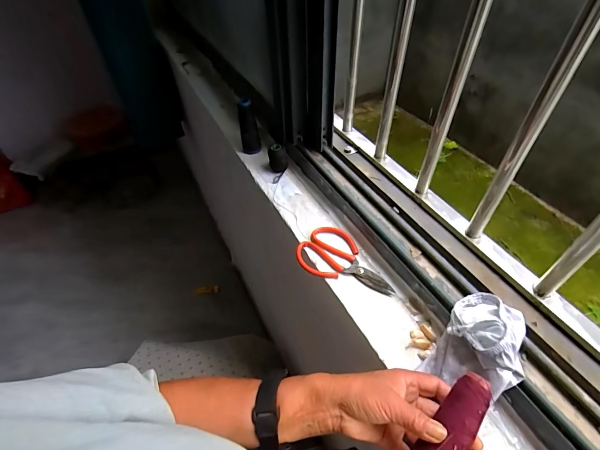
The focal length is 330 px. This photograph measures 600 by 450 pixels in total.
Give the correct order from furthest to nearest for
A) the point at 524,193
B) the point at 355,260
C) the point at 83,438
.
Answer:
the point at 524,193, the point at 355,260, the point at 83,438

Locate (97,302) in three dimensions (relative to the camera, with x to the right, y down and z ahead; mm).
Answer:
(-854, 325, 1405)

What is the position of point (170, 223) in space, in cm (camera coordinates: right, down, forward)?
(-68.0, -0.9, 174.7)

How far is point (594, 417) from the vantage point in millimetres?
329

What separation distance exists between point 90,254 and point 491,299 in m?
1.707

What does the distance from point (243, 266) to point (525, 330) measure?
1.215 metres

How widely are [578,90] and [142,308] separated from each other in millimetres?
2222

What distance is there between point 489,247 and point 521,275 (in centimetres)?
5.6

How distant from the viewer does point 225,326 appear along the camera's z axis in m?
1.331

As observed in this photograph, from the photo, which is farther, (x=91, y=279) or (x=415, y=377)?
(x=91, y=279)

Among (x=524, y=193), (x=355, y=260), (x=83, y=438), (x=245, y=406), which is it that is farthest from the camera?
(x=524, y=193)

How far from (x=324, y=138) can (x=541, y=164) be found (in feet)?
5.836

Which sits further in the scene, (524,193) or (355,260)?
(524,193)

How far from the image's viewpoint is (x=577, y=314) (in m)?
0.422

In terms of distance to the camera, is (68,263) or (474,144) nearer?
(68,263)

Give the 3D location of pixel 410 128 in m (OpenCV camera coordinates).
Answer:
(0.705, -0.614, 2.112)

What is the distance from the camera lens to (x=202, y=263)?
62.56 inches

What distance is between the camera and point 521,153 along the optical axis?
402mm

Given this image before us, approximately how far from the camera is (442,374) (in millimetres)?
368

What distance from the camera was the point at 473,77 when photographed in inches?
75.49

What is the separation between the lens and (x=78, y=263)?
1542mm

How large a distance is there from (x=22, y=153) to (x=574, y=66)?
2139 mm

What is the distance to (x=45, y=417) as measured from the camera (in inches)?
8.99
